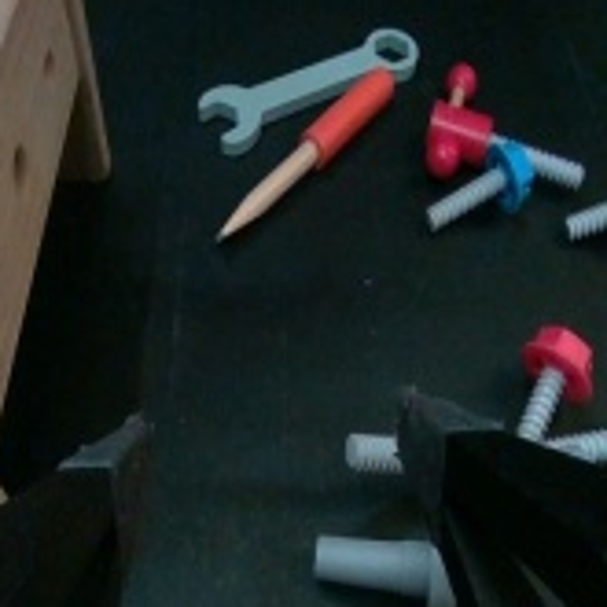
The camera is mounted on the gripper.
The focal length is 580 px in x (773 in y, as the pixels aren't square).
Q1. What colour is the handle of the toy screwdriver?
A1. Orange-red

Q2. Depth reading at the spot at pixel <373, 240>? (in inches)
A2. 13.8 inches.

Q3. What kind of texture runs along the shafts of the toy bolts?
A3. They have ridged screw threads running along them.

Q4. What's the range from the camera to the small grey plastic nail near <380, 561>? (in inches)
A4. 9.4 inches.

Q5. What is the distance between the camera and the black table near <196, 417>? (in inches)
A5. 11.2 inches.

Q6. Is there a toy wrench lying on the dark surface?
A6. Yes, there is.

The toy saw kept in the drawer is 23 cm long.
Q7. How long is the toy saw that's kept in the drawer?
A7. The toy saw in the drawer is 23 cm long.

